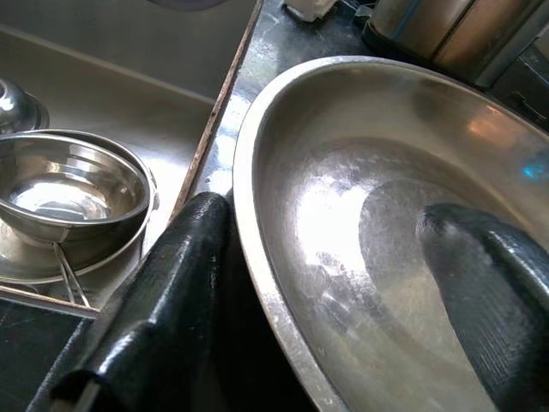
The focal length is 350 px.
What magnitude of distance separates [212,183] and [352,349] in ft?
0.234

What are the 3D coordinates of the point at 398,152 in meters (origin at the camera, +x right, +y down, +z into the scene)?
(0.062, -0.025, 0.169)

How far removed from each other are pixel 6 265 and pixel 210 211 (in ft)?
0.990

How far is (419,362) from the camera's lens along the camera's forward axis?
102mm

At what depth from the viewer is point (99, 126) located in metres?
0.407

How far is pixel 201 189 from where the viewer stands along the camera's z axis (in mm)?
121

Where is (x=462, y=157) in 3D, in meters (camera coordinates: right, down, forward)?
(0.101, -0.024, 0.181)

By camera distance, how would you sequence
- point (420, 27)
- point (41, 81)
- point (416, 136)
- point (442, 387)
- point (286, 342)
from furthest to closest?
point (41, 81), point (420, 27), point (416, 136), point (442, 387), point (286, 342)

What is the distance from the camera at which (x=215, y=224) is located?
0.256ft

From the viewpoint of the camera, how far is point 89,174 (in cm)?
34.5

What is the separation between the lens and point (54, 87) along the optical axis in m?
0.423

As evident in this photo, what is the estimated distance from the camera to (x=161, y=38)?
44.9 centimetres

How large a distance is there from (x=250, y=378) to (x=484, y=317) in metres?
0.050

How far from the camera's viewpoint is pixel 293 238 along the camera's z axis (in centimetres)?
11.0

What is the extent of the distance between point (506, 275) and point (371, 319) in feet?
0.160

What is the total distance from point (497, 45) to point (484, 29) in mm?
18

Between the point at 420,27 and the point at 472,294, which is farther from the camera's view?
the point at 420,27

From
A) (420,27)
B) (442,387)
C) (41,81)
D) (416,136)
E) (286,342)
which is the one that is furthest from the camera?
(41,81)

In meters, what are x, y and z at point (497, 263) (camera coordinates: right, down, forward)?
(0.045, 0.012, 0.068)

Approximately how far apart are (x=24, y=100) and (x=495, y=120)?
45.3 centimetres

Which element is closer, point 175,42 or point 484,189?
point 484,189

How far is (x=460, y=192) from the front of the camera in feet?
0.559

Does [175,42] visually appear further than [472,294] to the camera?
Yes
